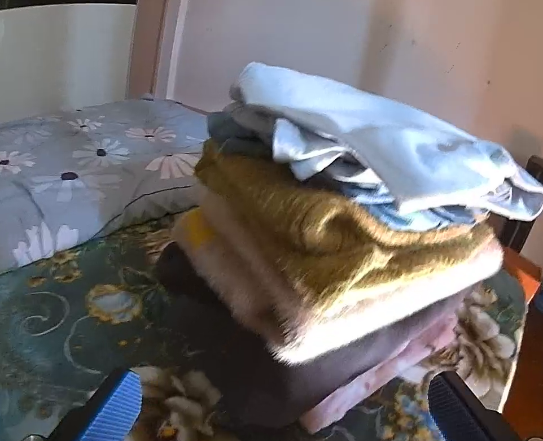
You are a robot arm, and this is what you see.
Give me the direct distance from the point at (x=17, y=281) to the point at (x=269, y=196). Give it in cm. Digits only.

43.1

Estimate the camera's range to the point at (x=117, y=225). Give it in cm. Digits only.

54.6

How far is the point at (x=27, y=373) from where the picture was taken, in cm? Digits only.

28.4

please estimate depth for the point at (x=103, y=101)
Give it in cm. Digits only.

166.4

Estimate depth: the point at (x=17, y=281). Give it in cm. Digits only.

40.3

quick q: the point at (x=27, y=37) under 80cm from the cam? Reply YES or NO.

NO

